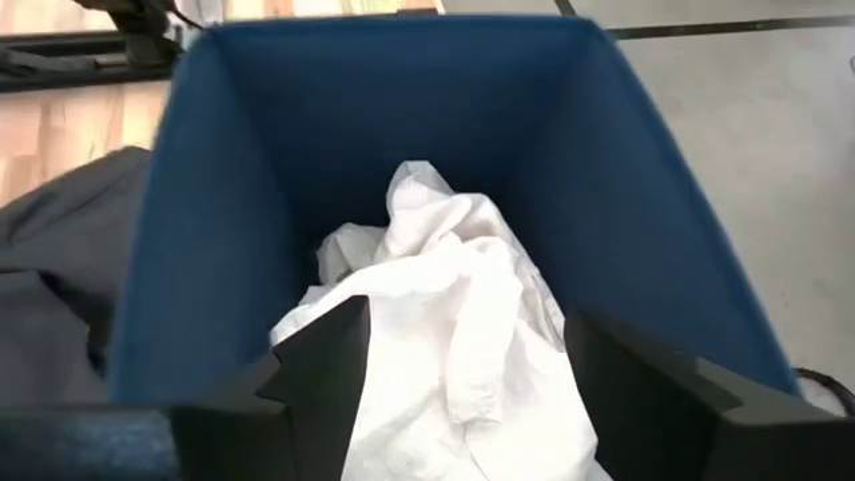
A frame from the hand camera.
Getting the white garment at pixel <473, 416> to the bin at pixel <315, 100> means moving it which way on screen, right or left? left
For reaching the white garment at pixel <473, 416>, does the bin at pixel <315, 100> go up or down in the picture? down
